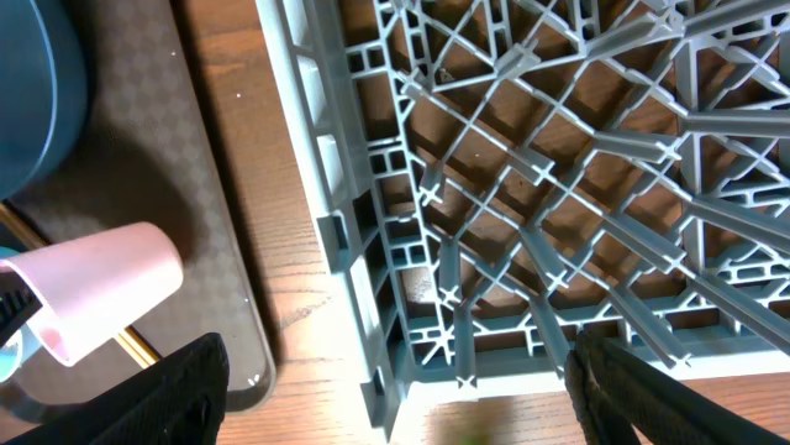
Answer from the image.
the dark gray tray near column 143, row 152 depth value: 30.7 cm.
